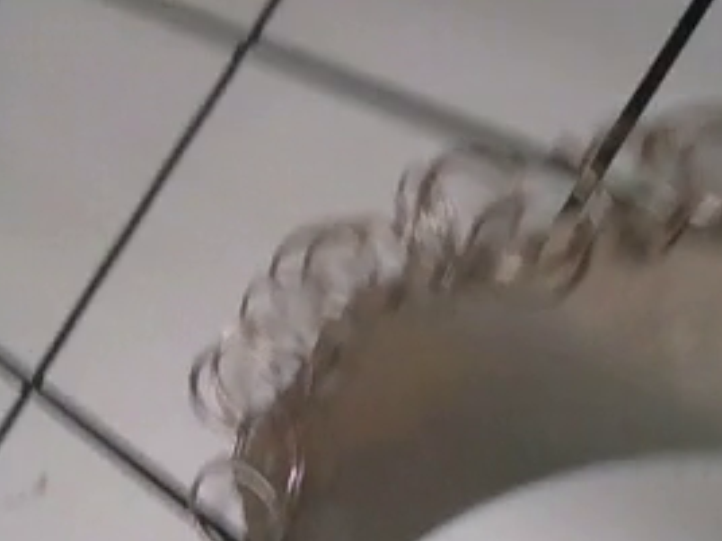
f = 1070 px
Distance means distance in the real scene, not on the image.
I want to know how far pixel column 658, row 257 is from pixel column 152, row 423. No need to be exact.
0.12 metres.
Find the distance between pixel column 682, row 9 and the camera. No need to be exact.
0.22 metres.
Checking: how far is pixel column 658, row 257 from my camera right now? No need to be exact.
0.20 metres.
